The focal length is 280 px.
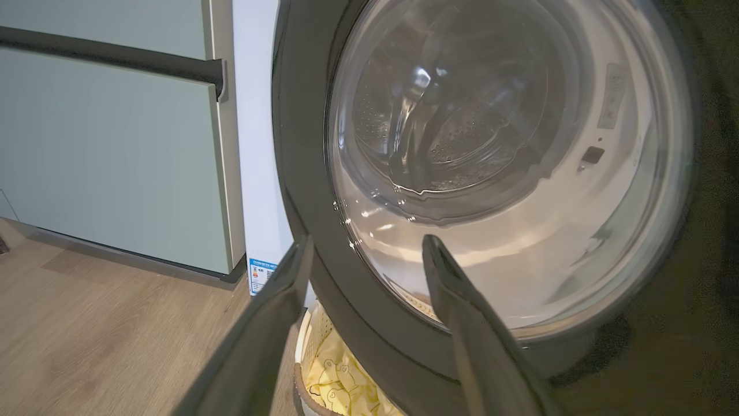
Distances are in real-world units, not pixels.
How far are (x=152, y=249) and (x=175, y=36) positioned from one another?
43.2 centimetres

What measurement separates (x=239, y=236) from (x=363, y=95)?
362 mm

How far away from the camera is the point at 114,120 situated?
41.7cm

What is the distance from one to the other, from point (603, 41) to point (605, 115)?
0.296ft

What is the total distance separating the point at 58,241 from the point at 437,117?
977 millimetres

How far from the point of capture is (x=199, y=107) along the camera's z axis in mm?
392

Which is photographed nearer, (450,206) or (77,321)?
(450,206)

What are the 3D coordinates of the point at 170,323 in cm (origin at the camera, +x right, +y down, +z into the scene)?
(-40.9, 25.2, 57.1)

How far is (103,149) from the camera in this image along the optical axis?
1.470ft

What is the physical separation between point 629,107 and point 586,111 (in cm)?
4.8

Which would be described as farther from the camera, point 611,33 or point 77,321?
point 77,321

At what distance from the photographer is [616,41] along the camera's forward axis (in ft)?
0.975

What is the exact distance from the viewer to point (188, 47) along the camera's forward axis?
1.149ft

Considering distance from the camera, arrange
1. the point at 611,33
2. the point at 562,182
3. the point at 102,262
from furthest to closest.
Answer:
the point at 102,262 > the point at 562,182 > the point at 611,33

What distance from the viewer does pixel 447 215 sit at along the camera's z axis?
46.1 cm

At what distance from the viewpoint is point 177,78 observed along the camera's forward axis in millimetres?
373

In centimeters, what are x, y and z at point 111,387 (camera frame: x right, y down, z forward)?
(-44.5, 32.1, 46.1)

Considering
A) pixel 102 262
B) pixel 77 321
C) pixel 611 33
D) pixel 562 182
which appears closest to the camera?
pixel 611 33

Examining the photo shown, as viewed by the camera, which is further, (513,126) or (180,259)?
(180,259)

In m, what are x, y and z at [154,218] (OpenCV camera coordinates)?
(-0.402, 0.032, 0.522)

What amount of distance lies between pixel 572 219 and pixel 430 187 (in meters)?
0.213

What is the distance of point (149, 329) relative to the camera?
0.554 meters

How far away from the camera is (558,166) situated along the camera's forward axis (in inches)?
15.37
